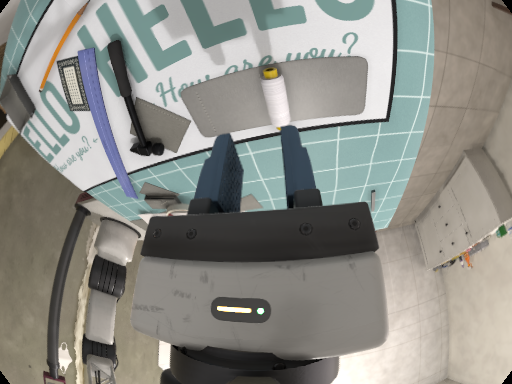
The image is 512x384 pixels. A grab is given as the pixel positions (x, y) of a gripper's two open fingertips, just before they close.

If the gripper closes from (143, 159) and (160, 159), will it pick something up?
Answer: No

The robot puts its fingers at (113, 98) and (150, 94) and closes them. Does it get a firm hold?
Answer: Yes

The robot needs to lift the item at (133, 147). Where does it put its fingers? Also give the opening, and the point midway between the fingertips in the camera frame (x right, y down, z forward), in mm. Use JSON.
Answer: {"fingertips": [[121, 102], [142, 100]], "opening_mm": 32, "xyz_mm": [-147, -107, 171]}

